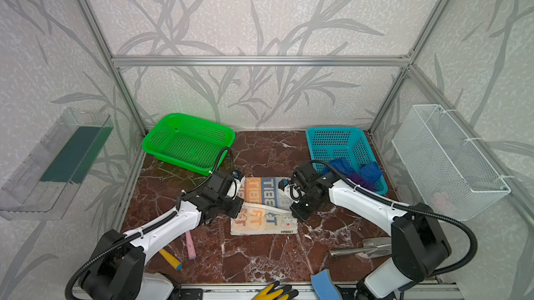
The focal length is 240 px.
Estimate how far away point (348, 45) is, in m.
0.95
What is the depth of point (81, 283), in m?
0.44
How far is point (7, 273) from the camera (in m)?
0.57
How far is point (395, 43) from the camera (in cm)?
94.0
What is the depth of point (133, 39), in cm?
92.0
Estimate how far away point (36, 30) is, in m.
0.65
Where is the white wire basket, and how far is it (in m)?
(464, 185), 0.617 m
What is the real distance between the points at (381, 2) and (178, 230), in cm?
97.3
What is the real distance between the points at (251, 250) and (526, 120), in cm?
84.3
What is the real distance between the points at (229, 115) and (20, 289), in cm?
93.6
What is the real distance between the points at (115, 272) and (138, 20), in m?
0.83
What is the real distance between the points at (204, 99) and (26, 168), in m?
0.70
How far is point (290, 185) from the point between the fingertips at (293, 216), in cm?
14.0
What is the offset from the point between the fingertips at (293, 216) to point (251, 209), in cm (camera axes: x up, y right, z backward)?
2.0, -15.2, -2.0
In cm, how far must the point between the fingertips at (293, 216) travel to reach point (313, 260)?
16.2
